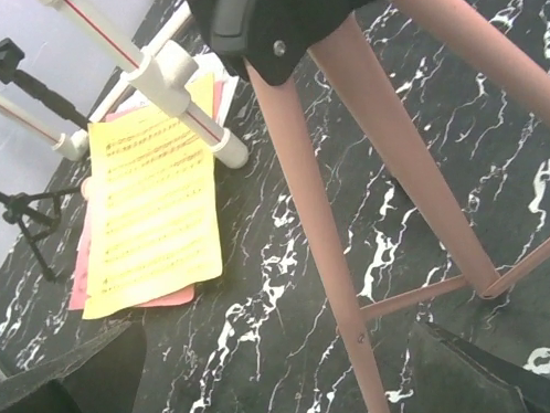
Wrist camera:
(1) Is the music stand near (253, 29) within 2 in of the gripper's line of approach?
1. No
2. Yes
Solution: 1
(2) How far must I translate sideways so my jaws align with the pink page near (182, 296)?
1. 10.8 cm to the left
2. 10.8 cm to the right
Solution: 1
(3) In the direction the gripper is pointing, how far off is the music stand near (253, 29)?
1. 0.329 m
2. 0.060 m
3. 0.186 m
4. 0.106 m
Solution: 2
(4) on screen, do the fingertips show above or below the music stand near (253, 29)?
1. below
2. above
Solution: 1
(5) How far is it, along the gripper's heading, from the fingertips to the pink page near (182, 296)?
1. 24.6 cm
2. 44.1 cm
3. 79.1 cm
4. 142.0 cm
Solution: 1
